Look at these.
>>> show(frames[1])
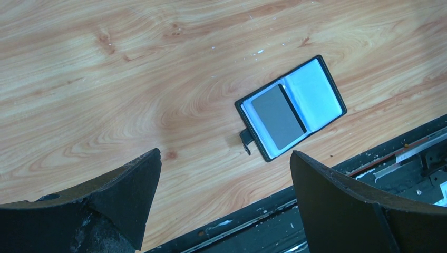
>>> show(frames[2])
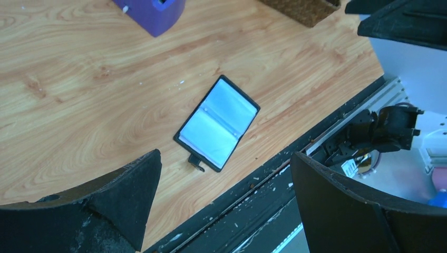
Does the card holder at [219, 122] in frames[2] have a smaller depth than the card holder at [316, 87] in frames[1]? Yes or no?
No

